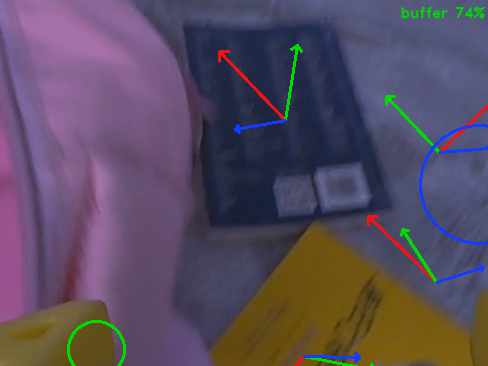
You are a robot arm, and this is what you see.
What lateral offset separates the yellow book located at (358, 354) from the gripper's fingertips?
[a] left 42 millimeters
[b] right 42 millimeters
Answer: b
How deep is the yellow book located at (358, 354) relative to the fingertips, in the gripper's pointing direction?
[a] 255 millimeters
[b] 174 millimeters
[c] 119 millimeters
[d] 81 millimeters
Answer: b
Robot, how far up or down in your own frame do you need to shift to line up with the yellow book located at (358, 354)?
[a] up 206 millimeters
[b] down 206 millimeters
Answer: b
